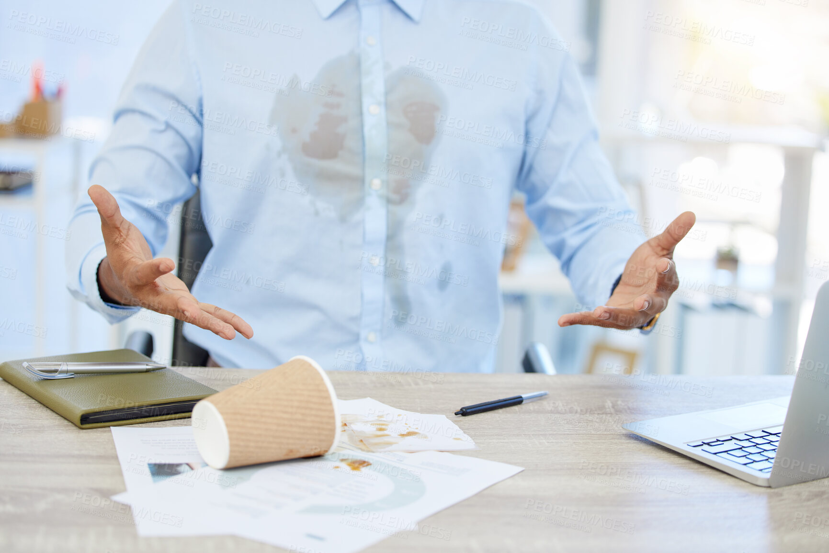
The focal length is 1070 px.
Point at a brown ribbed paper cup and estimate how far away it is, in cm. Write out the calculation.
Location: (268, 417)
Endpoints: (196, 440), (335, 397)
Size in pixels = sqrt((335 - 196)^2 + (440 - 397)^2) = 145 px
Real size: about 10.9 cm
Distance from the camera = focal length * real size / size in pixels = 1070 * 10.9 / 145 = 80.4 cm
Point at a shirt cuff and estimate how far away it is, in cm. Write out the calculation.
Location: (95, 293)
Endpoints: (86, 254), (117, 321)
Size in pixels = sqrt((117 - 86)^2 + (321 - 254)^2) = 74 px
Real size: about 7.6 cm
Distance from the camera = focal length * real size / size in pixels = 1070 * 7.6 / 74 = 109.9 cm
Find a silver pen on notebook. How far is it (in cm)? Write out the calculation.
Location: (86, 367)
Endpoints: (23, 367), (166, 366)
Size in pixels = sqrt((166 - 23)^2 + (367 - 366)^2) = 143 px
Real size: about 12.9 cm
Distance from the camera = focal length * real size / size in pixels = 1070 * 12.9 / 143 = 96.5 cm
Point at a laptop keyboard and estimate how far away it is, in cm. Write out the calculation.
Location: (744, 447)
Endpoints: (686, 445), (776, 447)
Size in pixels = sqrt((776 - 686)^2 + (447 - 445)^2) = 90 px
Real size: about 7.5 cm
Distance from the camera = focal length * real size / size in pixels = 1070 * 7.5 / 90 = 89.2 cm
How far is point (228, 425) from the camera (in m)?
0.776
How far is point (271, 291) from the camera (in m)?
1.287
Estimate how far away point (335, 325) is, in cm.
128.3
